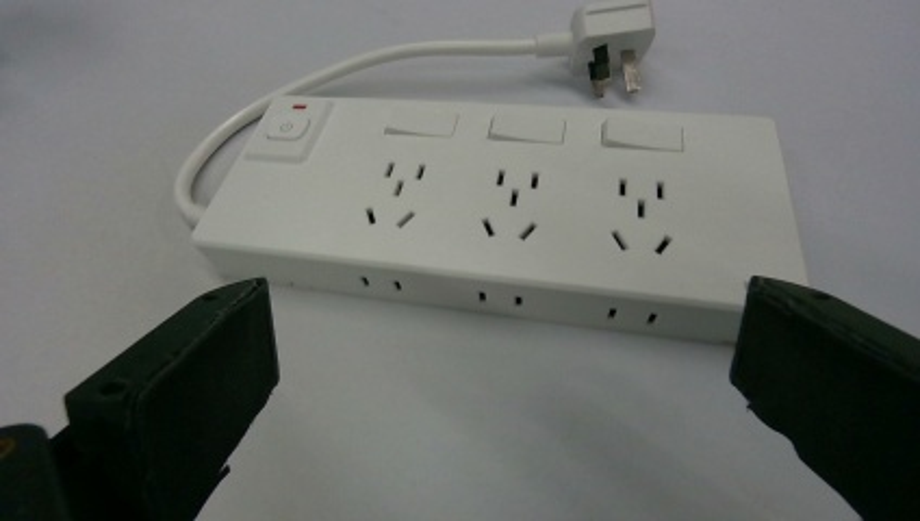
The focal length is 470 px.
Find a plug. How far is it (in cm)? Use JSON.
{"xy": [610, 24], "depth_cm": 21.0}
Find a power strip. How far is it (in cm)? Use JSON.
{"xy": [593, 218], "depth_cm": 16.4}
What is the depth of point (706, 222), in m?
0.158
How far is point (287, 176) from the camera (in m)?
0.191
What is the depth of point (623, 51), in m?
0.222
